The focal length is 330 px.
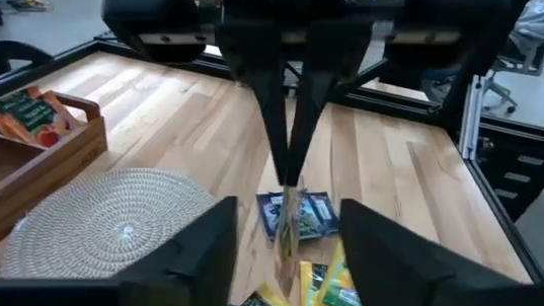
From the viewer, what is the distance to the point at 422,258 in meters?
0.067

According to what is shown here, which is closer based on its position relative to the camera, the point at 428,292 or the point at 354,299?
the point at 428,292

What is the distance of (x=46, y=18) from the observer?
320.4cm

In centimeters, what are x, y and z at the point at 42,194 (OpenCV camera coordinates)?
(-23.2, 4.1, 32.2)

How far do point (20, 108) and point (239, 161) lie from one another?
0.255 m

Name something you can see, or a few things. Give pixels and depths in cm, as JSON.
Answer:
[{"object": "woven mat", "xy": [101, 221], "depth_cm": 31.5}]

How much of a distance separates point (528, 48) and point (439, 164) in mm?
3731

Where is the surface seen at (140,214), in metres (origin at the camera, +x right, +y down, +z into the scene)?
(-0.135, 0.063, 0.332)

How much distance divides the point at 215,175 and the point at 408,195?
0.260 meters

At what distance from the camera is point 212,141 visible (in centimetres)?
47.4

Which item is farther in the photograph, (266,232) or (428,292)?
(266,232)

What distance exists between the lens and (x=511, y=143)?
0.636 meters

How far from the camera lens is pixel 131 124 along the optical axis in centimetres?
47.7

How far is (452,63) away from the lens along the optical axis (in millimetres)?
188

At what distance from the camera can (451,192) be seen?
468 mm

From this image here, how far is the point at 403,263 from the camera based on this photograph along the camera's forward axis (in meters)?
0.069

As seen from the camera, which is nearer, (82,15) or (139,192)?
(139,192)

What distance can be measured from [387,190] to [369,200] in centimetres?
4.0
